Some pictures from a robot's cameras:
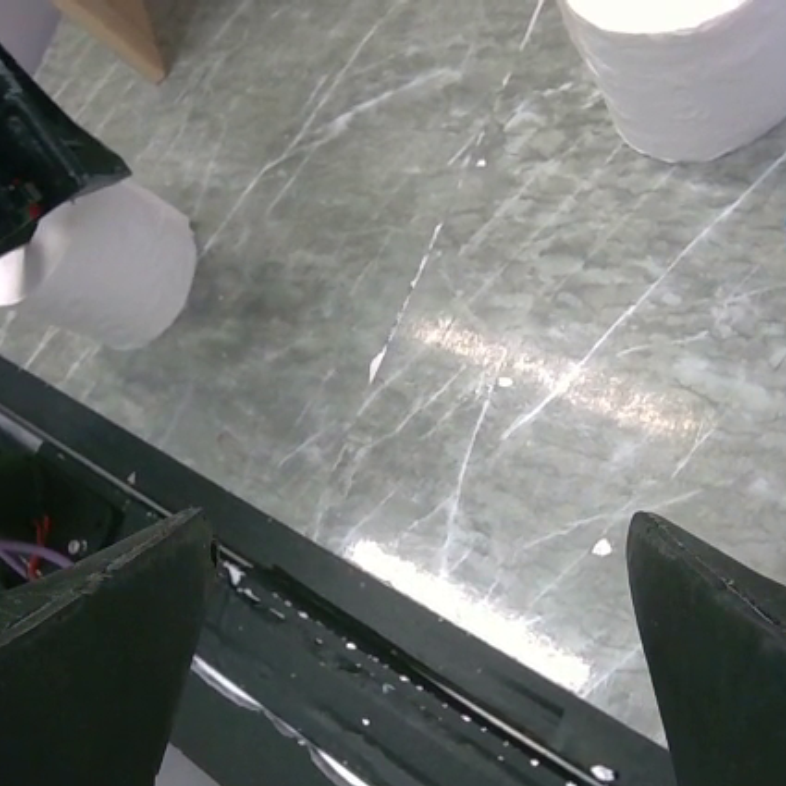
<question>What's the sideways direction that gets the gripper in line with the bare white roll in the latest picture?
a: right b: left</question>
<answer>a: right</answer>
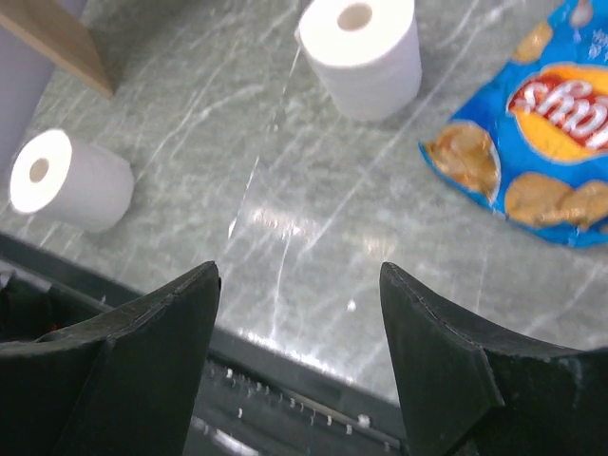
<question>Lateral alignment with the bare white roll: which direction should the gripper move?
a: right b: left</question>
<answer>b: left</answer>
